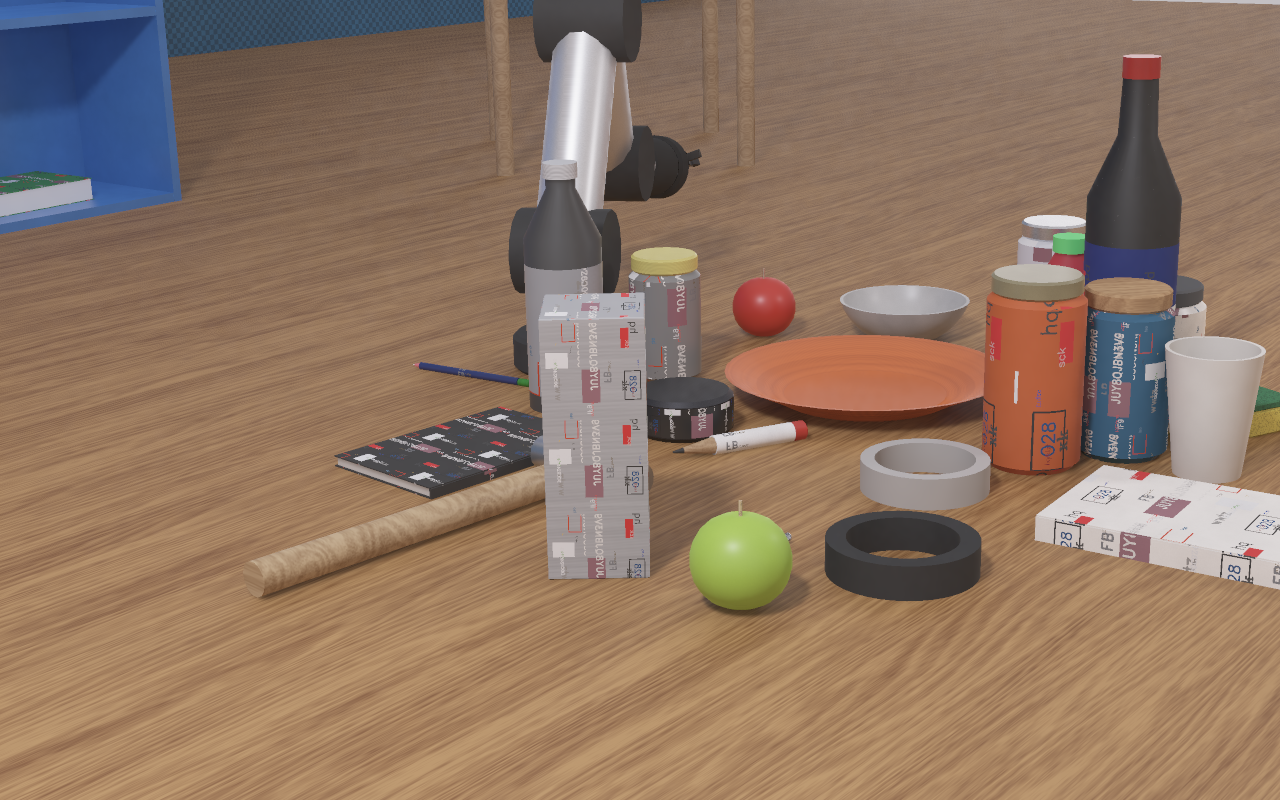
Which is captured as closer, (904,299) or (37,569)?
(37,569)

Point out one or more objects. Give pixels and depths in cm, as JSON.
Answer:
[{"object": "jar", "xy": [669, 310], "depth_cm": 162.3}]

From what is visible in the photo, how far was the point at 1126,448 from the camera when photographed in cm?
139.5

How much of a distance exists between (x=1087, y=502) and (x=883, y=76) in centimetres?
281.3

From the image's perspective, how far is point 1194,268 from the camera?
206.0 cm

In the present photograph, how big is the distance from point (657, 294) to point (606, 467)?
18.26 inches

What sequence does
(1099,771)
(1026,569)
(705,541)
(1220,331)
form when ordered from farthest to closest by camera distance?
(1220,331) > (1026,569) > (705,541) > (1099,771)

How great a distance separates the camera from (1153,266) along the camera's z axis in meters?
1.46

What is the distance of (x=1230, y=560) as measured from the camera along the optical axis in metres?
1.17

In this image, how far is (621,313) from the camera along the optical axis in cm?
116.0

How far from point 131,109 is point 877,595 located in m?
1.83

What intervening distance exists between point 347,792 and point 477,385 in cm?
76.1

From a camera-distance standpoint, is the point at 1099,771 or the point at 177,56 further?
the point at 177,56

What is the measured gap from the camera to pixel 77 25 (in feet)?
8.80

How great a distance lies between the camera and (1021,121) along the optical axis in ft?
10.62

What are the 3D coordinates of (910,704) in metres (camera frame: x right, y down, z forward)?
(0.153, 0.172, 1.013)

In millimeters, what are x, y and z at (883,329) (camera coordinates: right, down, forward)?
(237, -69, 1743)

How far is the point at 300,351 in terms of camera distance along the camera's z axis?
179.2 centimetres
